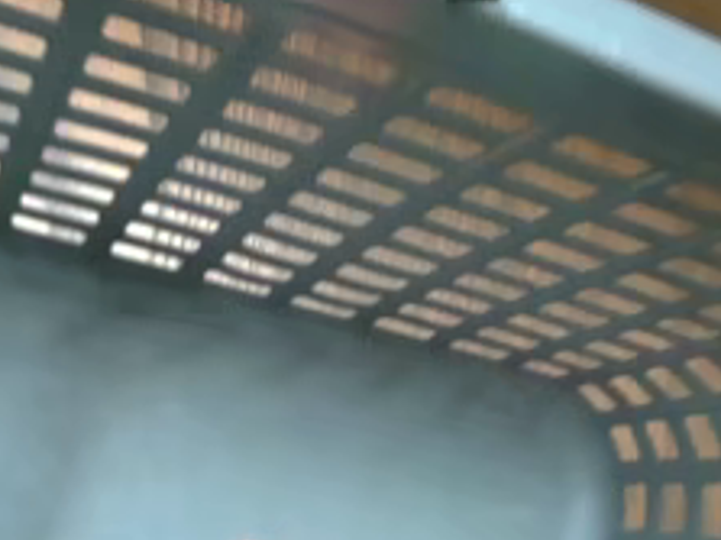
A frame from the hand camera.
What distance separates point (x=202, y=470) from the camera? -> Approximately 41.4 centimetres.
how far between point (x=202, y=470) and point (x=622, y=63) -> Approximately 25.7 centimetres.
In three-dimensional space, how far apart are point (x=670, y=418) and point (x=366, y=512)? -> Approximately 13.0 centimetres.
